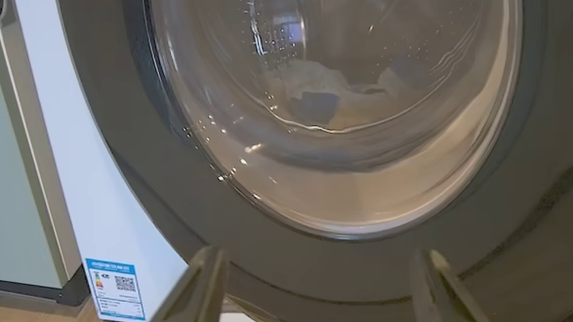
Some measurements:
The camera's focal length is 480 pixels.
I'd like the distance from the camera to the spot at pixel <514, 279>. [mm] 257 millimetres.
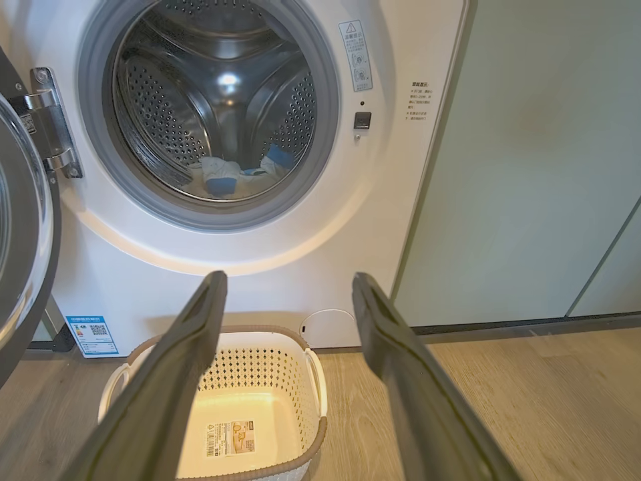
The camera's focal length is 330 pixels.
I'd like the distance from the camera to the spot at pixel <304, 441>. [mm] 514 millimetres.
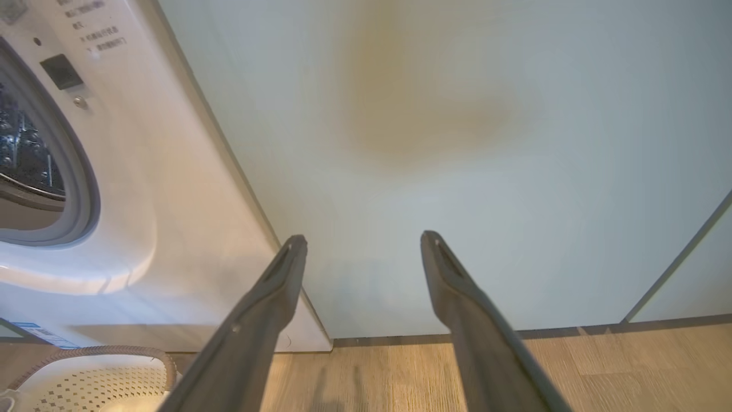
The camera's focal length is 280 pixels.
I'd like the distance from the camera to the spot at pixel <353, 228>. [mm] 267 millimetres.
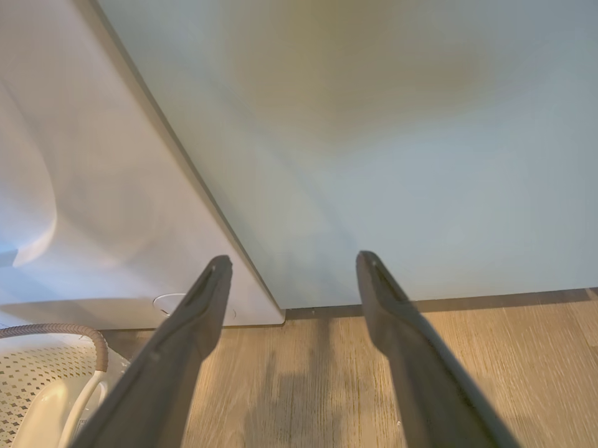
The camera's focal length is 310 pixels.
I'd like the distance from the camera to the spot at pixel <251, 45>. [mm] 155 millimetres.
